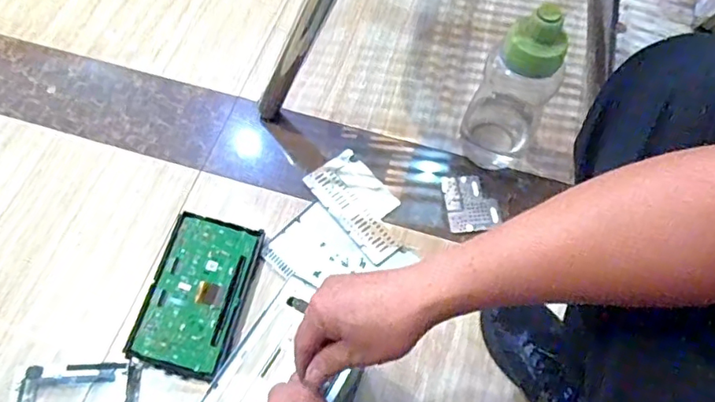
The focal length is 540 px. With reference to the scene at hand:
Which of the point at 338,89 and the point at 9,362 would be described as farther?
the point at 338,89

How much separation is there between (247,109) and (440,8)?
424 millimetres

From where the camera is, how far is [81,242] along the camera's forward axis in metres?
0.807

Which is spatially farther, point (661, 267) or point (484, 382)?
point (484, 382)

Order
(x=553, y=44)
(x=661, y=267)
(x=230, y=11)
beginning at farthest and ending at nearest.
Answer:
(x=230, y=11)
(x=553, y=44)
(x=661, y=267)

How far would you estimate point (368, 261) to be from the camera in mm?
780

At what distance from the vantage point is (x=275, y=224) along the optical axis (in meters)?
0.809

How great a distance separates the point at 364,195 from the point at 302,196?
0.095m

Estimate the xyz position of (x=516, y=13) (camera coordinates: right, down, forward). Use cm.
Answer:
(30.4, -35.8, 104.1)

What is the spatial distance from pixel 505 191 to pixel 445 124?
0.500ft

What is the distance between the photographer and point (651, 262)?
1.060 feet

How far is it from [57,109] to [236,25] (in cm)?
34.4

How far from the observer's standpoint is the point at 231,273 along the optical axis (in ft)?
2.464

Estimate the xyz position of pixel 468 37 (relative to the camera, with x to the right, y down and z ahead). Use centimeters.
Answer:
(20.5, -30.2, 100.5)

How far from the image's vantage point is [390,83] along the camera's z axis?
3.096 ft

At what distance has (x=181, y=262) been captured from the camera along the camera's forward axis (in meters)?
0.736

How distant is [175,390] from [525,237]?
1.735 ft

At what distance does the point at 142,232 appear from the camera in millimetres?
814

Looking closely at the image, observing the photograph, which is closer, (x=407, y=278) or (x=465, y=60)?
(x=407, y=278)

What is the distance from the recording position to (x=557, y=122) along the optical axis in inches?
36.37

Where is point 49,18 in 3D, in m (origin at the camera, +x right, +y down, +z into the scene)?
(-0.565, -0.334, 0.996)

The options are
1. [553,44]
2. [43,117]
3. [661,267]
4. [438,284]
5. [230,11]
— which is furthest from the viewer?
[230,11]

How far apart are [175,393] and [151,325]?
92 mm
